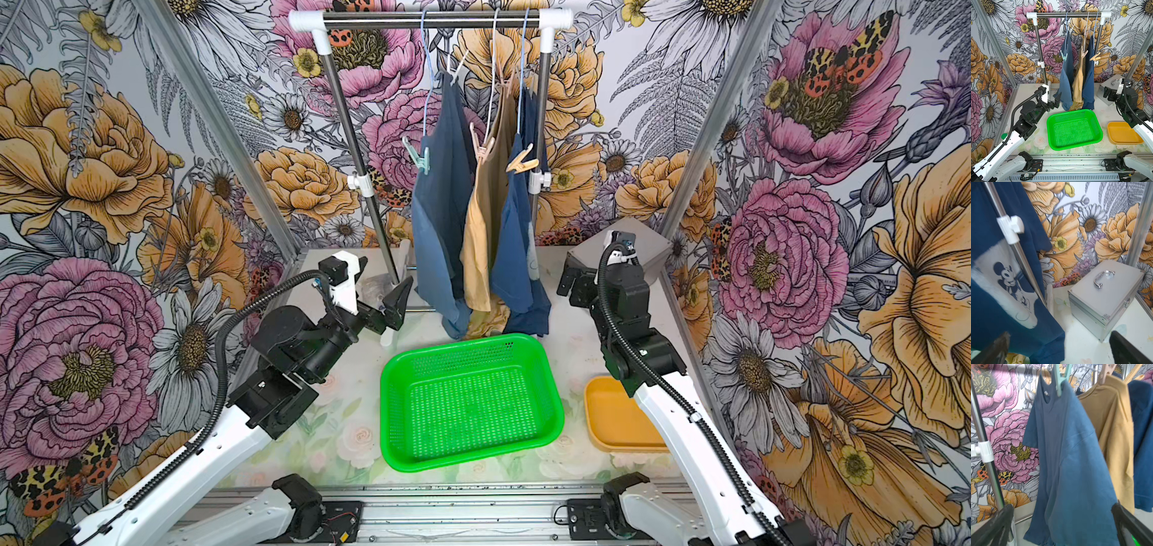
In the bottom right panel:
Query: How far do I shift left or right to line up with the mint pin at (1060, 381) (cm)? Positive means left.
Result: 0.7
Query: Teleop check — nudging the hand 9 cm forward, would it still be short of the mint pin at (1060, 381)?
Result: yes
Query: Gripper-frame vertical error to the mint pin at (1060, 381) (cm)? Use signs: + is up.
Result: 11.0
